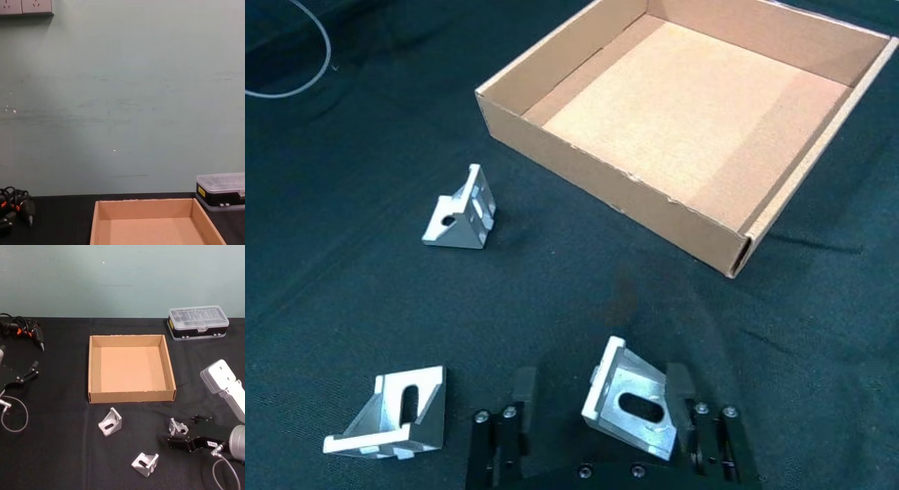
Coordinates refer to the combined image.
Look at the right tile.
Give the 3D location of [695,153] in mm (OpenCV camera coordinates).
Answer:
(85, -63, 274)

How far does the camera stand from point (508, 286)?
23.4 centimetres

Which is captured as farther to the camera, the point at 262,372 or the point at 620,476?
the point at 262,372

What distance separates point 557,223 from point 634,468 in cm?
17.0

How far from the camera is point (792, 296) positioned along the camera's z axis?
0.714 feet

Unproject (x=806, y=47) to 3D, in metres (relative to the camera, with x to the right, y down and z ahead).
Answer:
(0.178, -0.150, 0.301)

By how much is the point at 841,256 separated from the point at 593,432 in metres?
0.17

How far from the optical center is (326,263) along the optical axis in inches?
9.94

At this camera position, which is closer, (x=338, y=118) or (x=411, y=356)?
(x=411, y=356)

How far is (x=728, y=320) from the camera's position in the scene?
0.21m

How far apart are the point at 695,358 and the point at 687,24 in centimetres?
29.3

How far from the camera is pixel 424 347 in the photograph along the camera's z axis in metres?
0.22

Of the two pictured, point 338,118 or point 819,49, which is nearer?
point 819,49

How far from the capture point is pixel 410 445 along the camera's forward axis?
171 mm

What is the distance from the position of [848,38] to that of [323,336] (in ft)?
1.29

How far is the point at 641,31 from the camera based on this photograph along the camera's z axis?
1.161 feet

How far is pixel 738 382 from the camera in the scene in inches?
7.73
